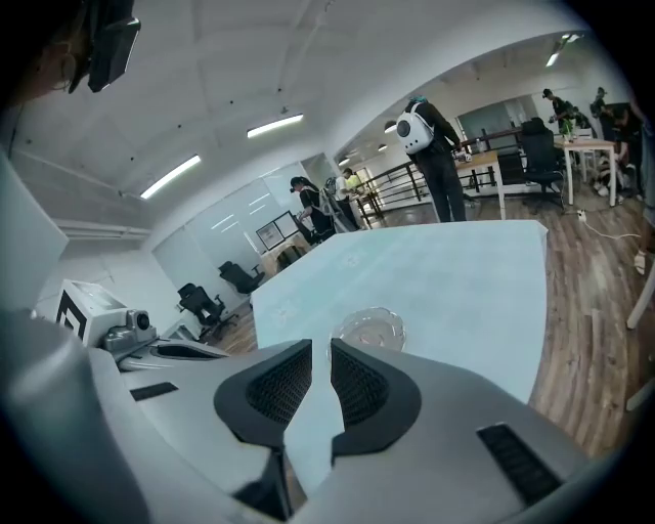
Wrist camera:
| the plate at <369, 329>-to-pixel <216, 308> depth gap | 2.05 m |
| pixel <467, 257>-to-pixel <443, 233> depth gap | 0.14 m |
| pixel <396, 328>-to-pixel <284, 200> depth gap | 3.42 m |
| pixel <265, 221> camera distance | 3.57 m |
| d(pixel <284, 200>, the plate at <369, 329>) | 3.97 m |
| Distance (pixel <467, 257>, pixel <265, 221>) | 3.86 m |
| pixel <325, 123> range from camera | 3.28 m |
